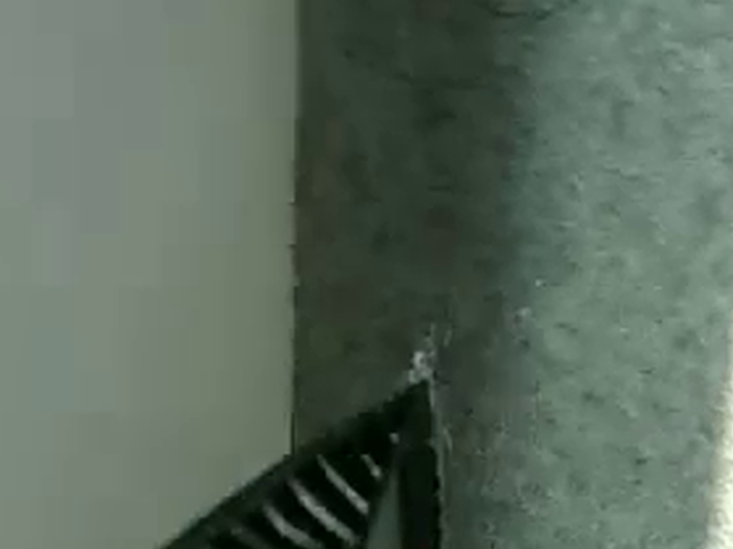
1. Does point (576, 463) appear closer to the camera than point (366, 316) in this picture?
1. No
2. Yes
2
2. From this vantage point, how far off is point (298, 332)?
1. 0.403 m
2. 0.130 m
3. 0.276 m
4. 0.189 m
1
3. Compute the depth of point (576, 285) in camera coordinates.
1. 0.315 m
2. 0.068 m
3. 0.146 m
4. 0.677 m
1
